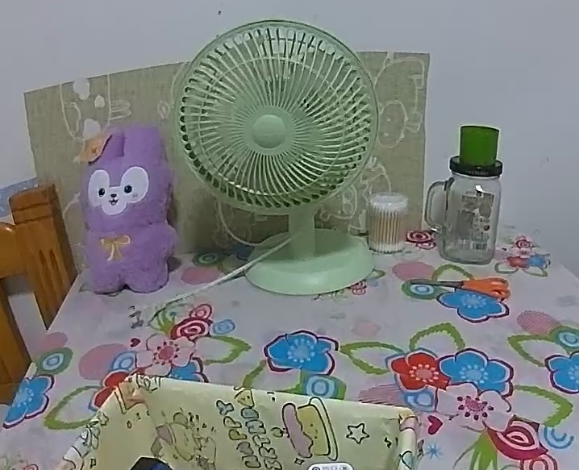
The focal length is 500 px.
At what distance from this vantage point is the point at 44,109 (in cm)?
66.0

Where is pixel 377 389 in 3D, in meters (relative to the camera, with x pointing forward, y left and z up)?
(0.427, -0.078, -0.139)

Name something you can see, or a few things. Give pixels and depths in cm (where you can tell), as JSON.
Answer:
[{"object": "glass handled jar", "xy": [467, 226]}, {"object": "purple plush toy", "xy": [128, 210], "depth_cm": 62.9}, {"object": "flowered cloth", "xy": [535, 403], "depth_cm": 38.4}, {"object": "green desk fan", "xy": [285, 145], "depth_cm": 49.9}]

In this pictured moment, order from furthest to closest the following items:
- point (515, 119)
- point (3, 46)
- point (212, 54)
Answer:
point (515, 119), point (3, 46), point (212, 54)

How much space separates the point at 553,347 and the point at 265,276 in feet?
1.183

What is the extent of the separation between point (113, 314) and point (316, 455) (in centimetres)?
40.0

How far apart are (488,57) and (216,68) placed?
43.8cm

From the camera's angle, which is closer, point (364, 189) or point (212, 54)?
point (212, 54)

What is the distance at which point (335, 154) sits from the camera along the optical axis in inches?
20.12

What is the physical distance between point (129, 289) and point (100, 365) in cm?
17.5

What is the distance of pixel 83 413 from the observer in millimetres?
432

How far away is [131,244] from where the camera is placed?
2.073ft

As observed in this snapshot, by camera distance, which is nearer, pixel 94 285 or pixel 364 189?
pixel 94 285

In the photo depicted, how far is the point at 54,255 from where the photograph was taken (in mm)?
690

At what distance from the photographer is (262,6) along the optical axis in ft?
2.118

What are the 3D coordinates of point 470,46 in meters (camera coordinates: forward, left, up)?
(0.684, -0.259, 0.297)

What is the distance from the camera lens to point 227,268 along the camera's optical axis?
69.5 centimetres

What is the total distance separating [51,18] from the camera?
61.4 centimetres
